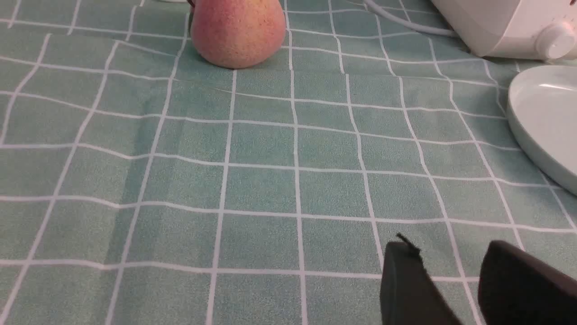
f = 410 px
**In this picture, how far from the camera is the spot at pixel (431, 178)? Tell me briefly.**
From the lens, the spot at pixel (431, 178) is about 28.1 centimetres away.

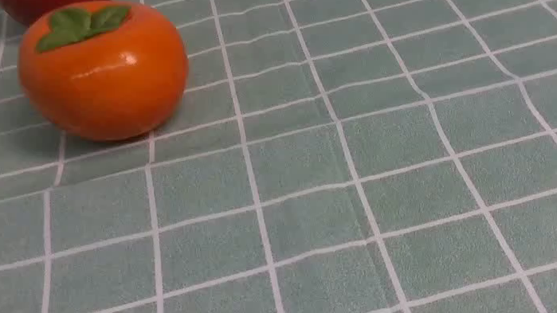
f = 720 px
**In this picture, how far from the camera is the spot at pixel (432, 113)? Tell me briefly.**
From the lens, the spot at pixel (432, 113) is about 36.2 centimetres away.

